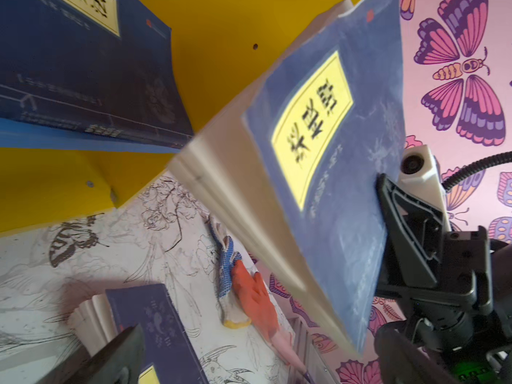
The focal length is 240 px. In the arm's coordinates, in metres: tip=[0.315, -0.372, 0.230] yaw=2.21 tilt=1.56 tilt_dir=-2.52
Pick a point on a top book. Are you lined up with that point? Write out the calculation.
Top book: pixel (63, 56)
Spot straight below the gripper: below the image
Error right in the image: about -0.148 m
Error up in the image: about 0.123 m
Image right, in the arm's axes = (cos(yaw), sin(yaw)) = (cos(2.21), sin(2.21)) = (-0.597, 0.803)
Image up, in the arm's axes = (-sin(yaw), cos(yaw)) = (-0.803, -0.597)
Move = error right * image right + error up * image up = -0.148 * (-0.597, 0.803) + 0.123 * (-0.803, -0.597) = (-0.010, -0.192) m
Goal = tip + move = (0.315, -0.372) + (-0.010, -0.192) = (0.305, -0.564) m
Length of the move = sqrt((-0.010)^2 + (-0.192)^2) = 0.192 m
Lined up (within 0.02 m)? 0.192 >= 0.02, so no
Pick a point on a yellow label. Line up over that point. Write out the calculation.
Yellow label: pixel (320, 103)
Spot straight below the gripper: below the image
Error right in the image: about -0.038 m
Error up in the image: about 0.066 m
Image right, in the arm's axes = (cos(yaw), sin(yaw)) = (cos(2.21), sin(2.21)) = (-0.597, 0.803)
Image up, in the arm's axes = (-sin(yaw), cos(yaw)) = (-0.803, -0.597)
Move = error right * image right + error up * image up = -0.038 * (-0.597, 0.803) + 0.066 * (-0.803, -0.597) = (-0.030, -0.070) m
Goal = tip + move = (0.315, -0.372) + (-0.030, -0.070) = (0.285, -0.442) m
Length of the move = sqrt((-0.030)^2 + (-0.070)^2) = 0.076 m
Lined up before moving (within 0.02 m)? 0.076 >= 0.02, so no
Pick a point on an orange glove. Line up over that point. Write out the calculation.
Orange glove: pixel (250, 288)
Spot straight below the gripper: below the image
Error right in the image: about 0.212 m
Error up in the image: about 0.294 m
Image right, in the arm's axes = (cos(yaw), sin(yaw)) = (cos(2.21), sin(2.21)) = (-0.597, 0.803)
Image up, in the arm's axes = (-sin(yaw), cos(yaw)) = (-0.803, -0.597)
Move = error right * image right + error up * image up = 0.212 * (-0.597, 0.803) + 0.294 * (-0.803, -0.597) = (-0.363, -0.005) m
Goal = tip + move = (0.315, -0.372) + (-0.363, -0.005) = (-0.048, -0.377) m
Length of the move = sqrt((-0.363)^2 + (-0.005)^2) = 0.363 m
Lined up before moving (within 0.02 m)? 0.363 >= 0.02, so no
